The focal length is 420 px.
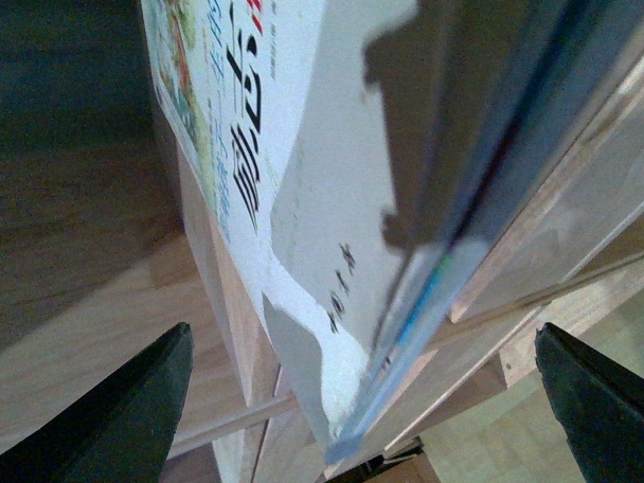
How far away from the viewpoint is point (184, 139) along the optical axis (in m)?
0.186

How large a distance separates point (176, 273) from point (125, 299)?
0.137 ft

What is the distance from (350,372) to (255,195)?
0.054m

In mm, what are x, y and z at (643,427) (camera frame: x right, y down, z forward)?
(55, 32, 70)

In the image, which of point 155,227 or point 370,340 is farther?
point 155,227

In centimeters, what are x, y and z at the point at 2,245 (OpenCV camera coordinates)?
(-25.2, 0.3, 33.3)

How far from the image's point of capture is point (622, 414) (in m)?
0.075

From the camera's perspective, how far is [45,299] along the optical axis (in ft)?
1.001

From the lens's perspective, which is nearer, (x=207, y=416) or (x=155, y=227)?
(x=207, y=416)

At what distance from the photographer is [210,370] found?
0.288 m

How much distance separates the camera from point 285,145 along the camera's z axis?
8.7cm

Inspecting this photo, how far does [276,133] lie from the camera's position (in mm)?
90

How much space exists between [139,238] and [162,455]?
29.9 centimetres

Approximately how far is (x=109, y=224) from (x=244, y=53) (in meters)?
0.315

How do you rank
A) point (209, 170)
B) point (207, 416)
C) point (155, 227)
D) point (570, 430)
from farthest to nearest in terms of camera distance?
point (155, 227) → point (207, 416) → point (209, 170) → point (570, 430)

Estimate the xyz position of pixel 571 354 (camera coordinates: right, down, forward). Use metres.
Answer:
(0.053, 0.024, 0.087)

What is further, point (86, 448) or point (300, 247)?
point (300, 247)

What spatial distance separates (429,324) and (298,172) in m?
0.039

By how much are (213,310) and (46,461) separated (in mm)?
262

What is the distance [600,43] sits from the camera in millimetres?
50

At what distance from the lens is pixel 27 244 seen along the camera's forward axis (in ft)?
1.104

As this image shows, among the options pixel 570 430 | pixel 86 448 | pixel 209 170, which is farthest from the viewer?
pixel 209 170

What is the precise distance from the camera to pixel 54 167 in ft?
1.318
